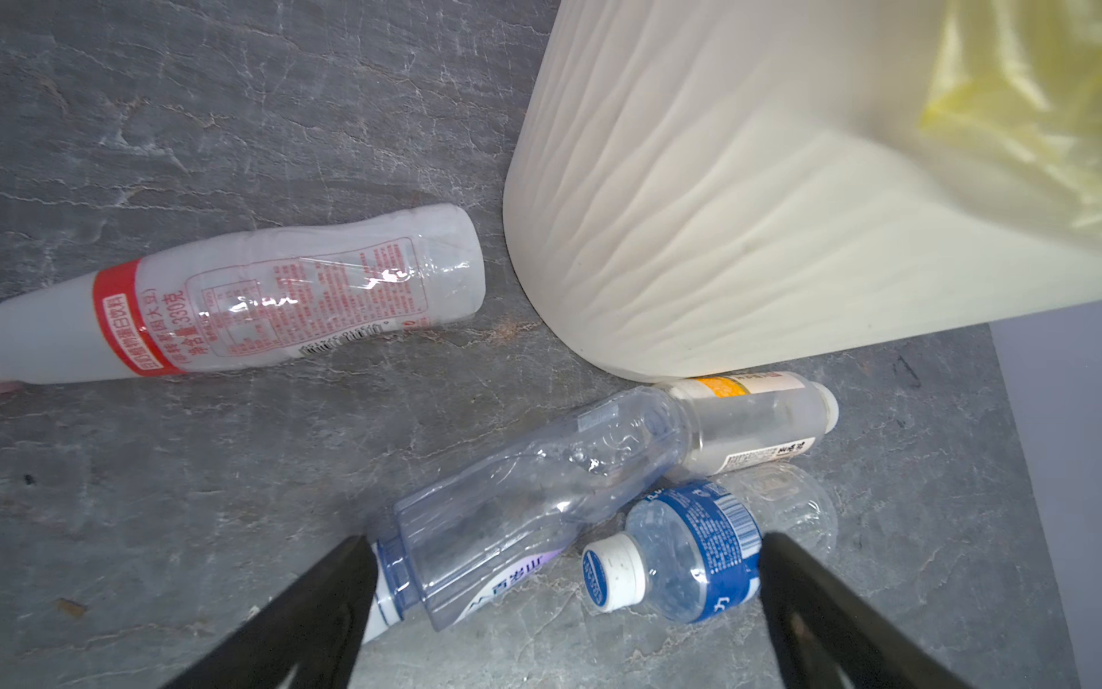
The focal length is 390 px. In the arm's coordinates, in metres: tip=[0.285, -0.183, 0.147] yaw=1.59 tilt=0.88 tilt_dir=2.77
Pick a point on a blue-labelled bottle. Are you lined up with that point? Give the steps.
Blue-labelled bottle: pixel (484, 527)
Going straight down, the gripper lands at: (474, 528)
Gap right in the picture ≈ 0.004 m
Gap up in the picture ≈ 0.000 m
Picture right, in the arm's axes = (cos(yaw), sin(yaw)) = (cos(1.59), sin(1.59)) = (-0.019, 1.000)
Picture up, in the arm's axes = (-sin(yaw), cos(yaw)) = (-1.000, -0.019)
Move = gap right × picture right + gap up × picture up = 0.004 × (-0.019, 1.000) + 0.000 × (-1.000, -0.019) = (0.000, 0.004) m
Goal = tip + move = (0.285, -0.183) + (0.000, 0.004) = (0.285, -0.179) m
Length of the move = √(0.000² + 0.004²) = 0.004 m
Lined up (within 0.02 m)? 0.004 < 0.02, so yes
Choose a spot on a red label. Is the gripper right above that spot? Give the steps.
Red label: pixel (128, 336)
Going straight down, the gripper lands at: (474, 528)
Gap right in the picture ≈ -0.132 m
Gap up in the picture ≈ 0.068 m
Picture right, in the arm's axes = (cos(yaw), sin(yaw)) = (cos(1.59), sin(1.59)) = (-0.019, 1.000)
Picture up, in the arm's axes = (-sin(yaw), cos(yaw)) = (-1.000, -0.019)
Move = gap right × picture right + gap up × picture up = -0.132 × (-0.019, 1.000) + 0.068 × (-1.000, -0.019) = (-0.065, -0.133) m
Goal = tip + move = (0.285, -0.183) + (-0.065, -0.133) = (0.220, -0.316) m
Length of the move = √((-0.065)² + (-0.133)²) = 0.148 m
Lined up (within 0.02 m)? 0.148 ≥ 0.02, so no
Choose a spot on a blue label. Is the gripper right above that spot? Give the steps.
Blue label: pixel (717, 518)
Going straight down, the gripper lands at: (474, 528)
Gap right in the picture ≈ 0.131 m
Gap up in the picture ≈ -0.001 m
Picture right, in the arm's axes = (cos(yaw), sin(yaw)) = (cos(1.59), sin(1.59)) = (-0.019, 1.000)
Picture up, in the arm's axes = (-sin(yaw), cos(yaw)) = (-1.000, -0.019)
Move = gap right × picture right + gap up × picture up = 0.131 × (-0.019, 1.000) + (-0.001) × (-1.000, -0.019) = (-0.001, 0.131) m
Goal = tip + move = (0.285, -0.183) + (-0.001, 0.131) = (0.284, -0.052) m
Length of the move = √((-0.001)² + 0.131²) = 0.131 m
Lined up (within 0.02 m)? 0.131 ≥ 0.02, so no
